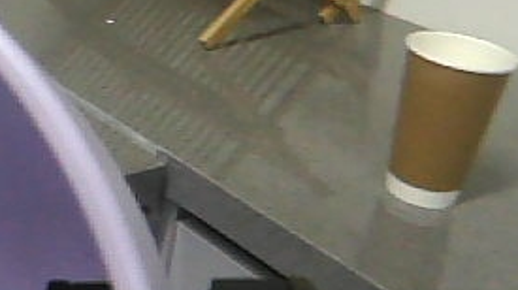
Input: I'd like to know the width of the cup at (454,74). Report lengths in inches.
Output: 2.8 in.
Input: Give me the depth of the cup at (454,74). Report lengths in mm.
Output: 720 mm.
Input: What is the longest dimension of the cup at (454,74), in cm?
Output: 14.6 cm.
